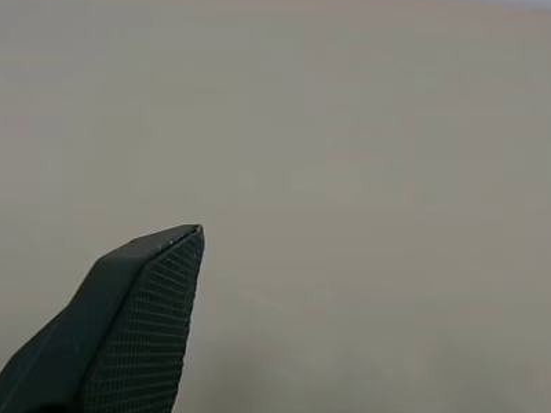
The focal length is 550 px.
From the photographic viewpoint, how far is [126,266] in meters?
0.079

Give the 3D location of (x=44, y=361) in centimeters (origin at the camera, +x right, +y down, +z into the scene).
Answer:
(-2.6, 1.8, 6.5)

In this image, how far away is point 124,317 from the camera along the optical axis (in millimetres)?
71

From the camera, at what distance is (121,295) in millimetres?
73

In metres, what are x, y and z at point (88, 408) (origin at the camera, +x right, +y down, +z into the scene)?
(-0.020, 0.022, 0.062)

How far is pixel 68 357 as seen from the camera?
0.065 meters

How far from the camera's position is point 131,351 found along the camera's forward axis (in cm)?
7.3

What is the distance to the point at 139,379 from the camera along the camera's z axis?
76 millimetres

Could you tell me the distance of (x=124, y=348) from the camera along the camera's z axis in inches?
2.80

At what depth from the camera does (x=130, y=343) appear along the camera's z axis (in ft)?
0.238

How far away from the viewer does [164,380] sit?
0.087 meters

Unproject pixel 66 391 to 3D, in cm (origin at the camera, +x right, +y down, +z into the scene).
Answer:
(-2.2, 2.0, 6.1)
